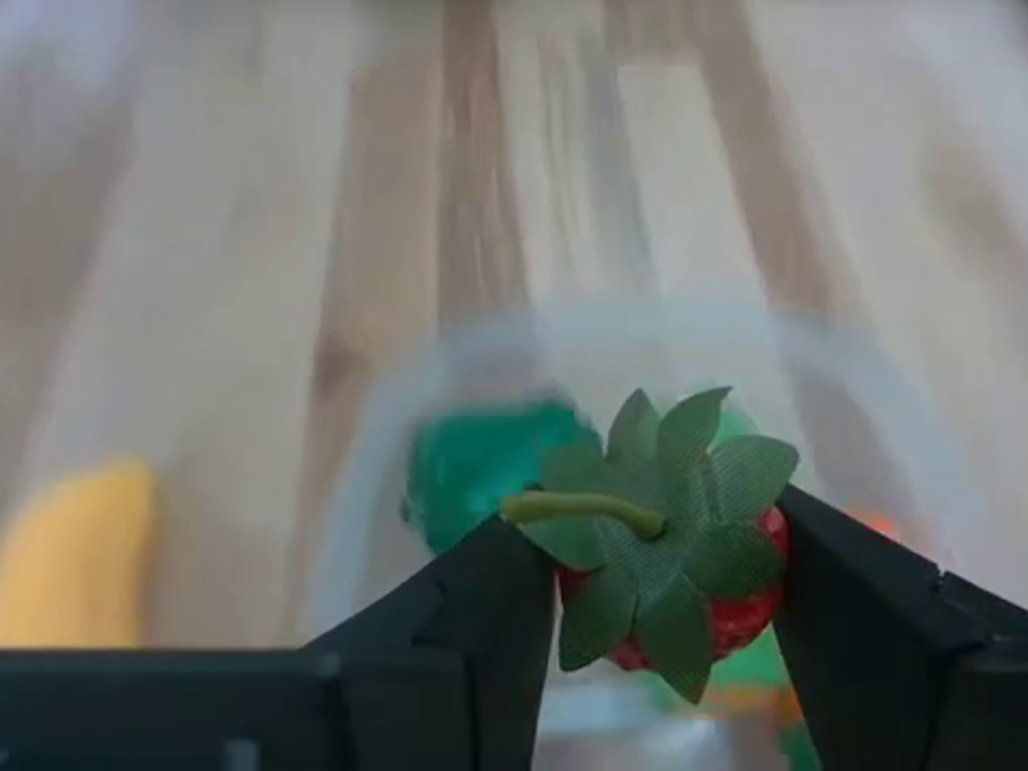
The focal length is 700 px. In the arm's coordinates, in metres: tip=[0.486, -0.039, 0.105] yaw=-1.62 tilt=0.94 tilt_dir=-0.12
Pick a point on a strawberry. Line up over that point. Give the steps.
Strawberry: pixel (669, 562)
Where the gripper would land: (662, 509)
Gap right in the picture: about -0.003 m
Gap up in the picture: about -0.015 m
Picture right, in the arm's axes = (cos(yaw), sin(yaw)) = (cos(-1.62), sin(-1.62)) = (-0.049, -0.999)
Picture up, in the arm's axes = (-sin(yaw), cos(yaw)) = (0.999, -0.049)
Move = gap right * picture right + gap up * picture up = -0.003 * (-0.049, -0.999) + (-0.015) * (0.999, -0.049) = (-0.015, 0.004) m
New position = tip + move = (0.486, -0.039) + (-0.015, 0.004) = (0.471, -0.035) m
Distance to move = sqrt((-0.015)^2 + 0.004^2) = 0.016 m
Lined up already (within 0.02 m)? 0.016 < 0.02, so yes
